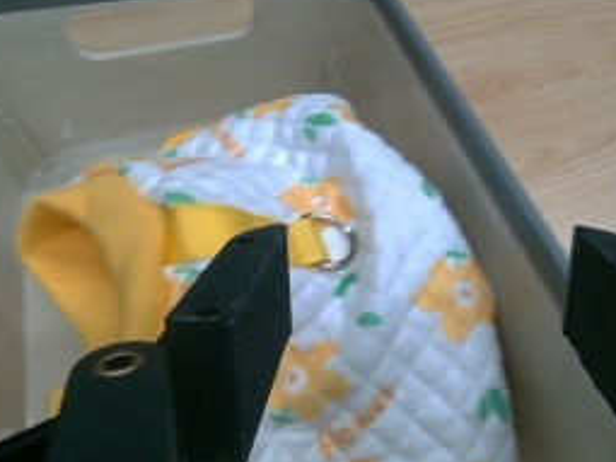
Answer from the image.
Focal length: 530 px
the surface at (131, 252) camera distance ... 165 millimetres
the surface at (409, 122) camera distance ... 223 millimetres
the surface at (452, 356) camera distance ... 168 millimetres
